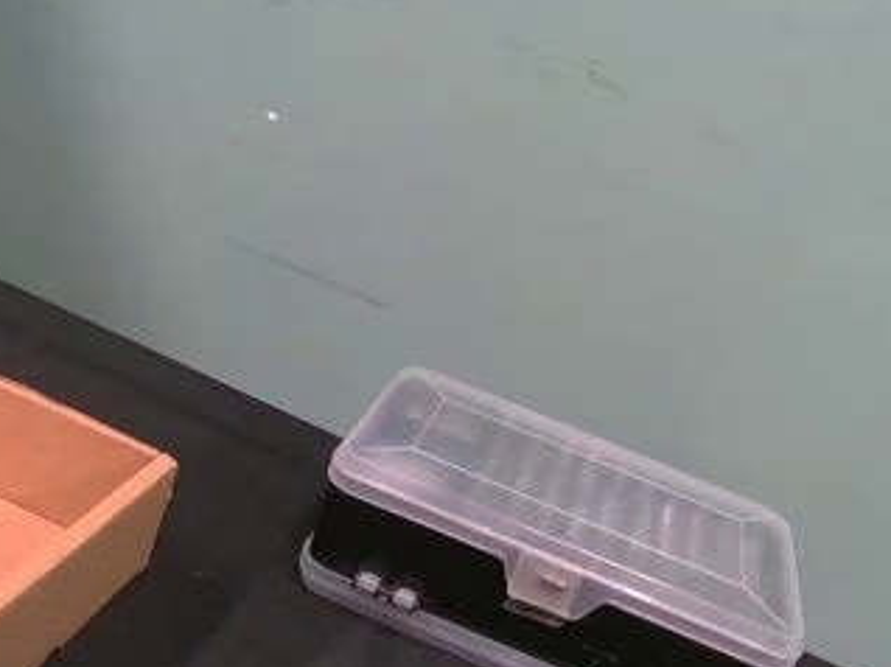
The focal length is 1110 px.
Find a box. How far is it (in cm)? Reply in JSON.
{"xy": [617, 584], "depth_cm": 33.3}
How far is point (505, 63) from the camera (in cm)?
64.1
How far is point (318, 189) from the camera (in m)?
0.71
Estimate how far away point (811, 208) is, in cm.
61.2
